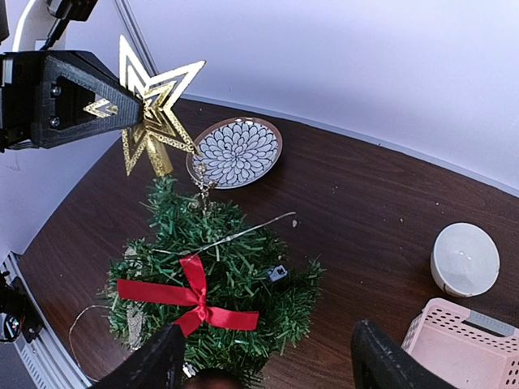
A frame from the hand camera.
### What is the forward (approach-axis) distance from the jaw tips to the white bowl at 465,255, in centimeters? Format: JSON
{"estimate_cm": 21.8}

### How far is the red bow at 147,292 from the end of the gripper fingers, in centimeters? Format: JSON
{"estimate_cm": 9.5}

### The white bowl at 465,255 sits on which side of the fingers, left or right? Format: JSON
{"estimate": "right"}

